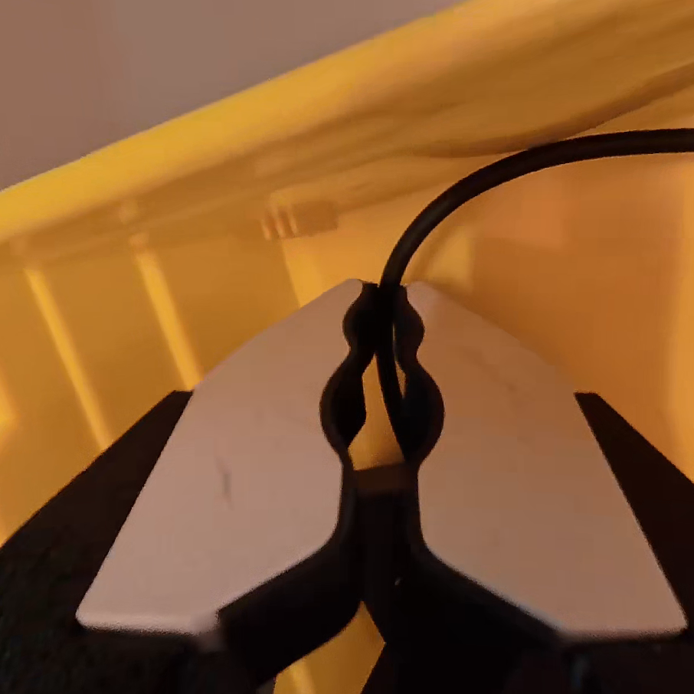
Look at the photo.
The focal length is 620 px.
1. Point (237, 568) — depth (centimetres)?
7.0
2. Point (443, 615) — depth (centimetres)?
7.0
3. Point (561, 278) — depth (centimetres)?
15.1
